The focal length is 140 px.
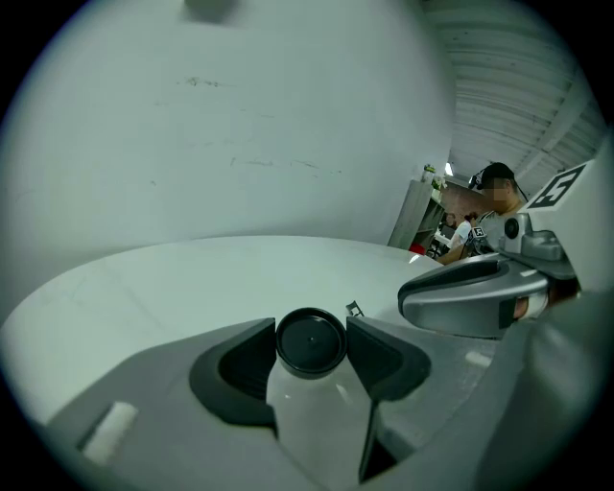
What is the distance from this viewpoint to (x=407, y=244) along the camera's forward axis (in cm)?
75.9

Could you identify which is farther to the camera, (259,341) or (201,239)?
(201,239)

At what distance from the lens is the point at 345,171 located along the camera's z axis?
0.405m

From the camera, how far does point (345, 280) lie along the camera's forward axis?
0.259 m

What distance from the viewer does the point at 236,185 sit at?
264 mm

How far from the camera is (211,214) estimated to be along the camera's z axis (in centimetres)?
26.0

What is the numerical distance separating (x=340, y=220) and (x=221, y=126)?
421 mm

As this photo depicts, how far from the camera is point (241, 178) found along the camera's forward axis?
0.262m

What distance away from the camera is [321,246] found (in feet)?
1.153

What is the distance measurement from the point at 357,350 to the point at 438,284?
72mm

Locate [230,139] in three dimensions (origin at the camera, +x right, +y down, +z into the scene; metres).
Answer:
(-0.147, -0.203, 0.213)

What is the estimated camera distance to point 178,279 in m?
0.171

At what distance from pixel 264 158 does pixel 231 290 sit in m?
0.261

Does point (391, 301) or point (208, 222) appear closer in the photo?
point (391, 301)

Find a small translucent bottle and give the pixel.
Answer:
[321,422]

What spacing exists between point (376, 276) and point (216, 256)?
0.320 meters

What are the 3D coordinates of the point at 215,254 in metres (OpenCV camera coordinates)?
(-0.175, 0.012, 0.241)

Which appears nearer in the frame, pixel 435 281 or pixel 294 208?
pixel 435 281
